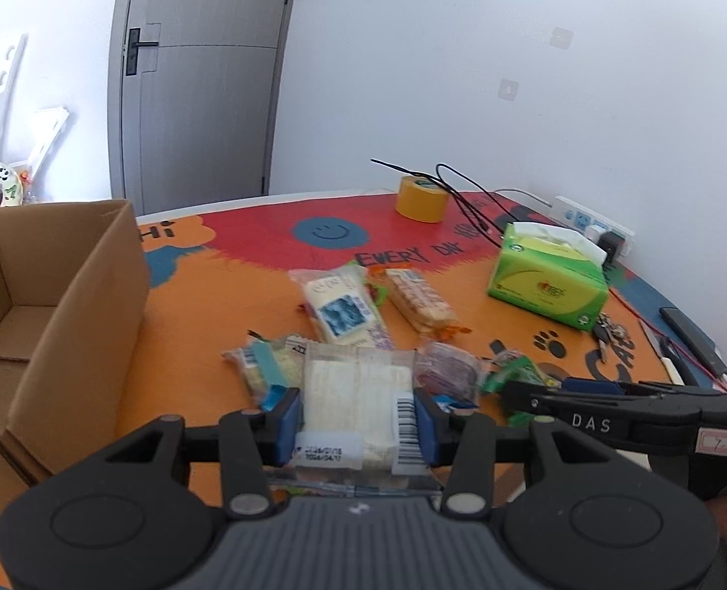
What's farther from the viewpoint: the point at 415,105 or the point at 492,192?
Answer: The point at 415,105.
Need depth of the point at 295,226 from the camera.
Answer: 46.3 cm.
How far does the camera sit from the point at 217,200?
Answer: 188.6 cm.
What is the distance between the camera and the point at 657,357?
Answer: 36.9 cm.
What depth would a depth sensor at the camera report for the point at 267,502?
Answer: 5.9 cm.
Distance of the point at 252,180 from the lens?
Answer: 195.1 cm.
